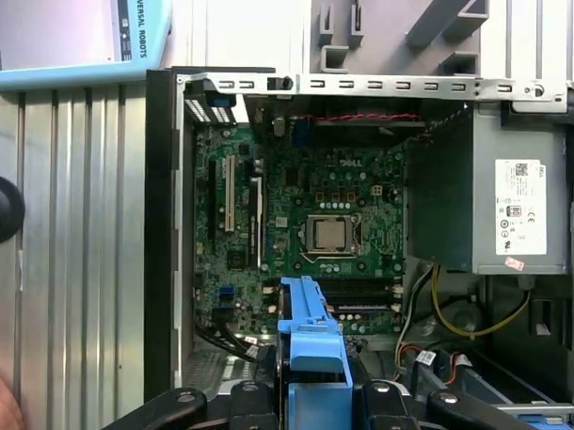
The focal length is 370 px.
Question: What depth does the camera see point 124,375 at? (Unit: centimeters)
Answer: 44.3 centimeters.

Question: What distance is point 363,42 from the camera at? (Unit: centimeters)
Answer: 44.7 centimeters.

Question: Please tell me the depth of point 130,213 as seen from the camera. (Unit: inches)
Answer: 17.5 inches.

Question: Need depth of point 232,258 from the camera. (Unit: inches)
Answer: 16.9 inches.

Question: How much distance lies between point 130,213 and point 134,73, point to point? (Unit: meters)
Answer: 0.160 meters.

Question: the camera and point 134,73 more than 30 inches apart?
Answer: Nope.

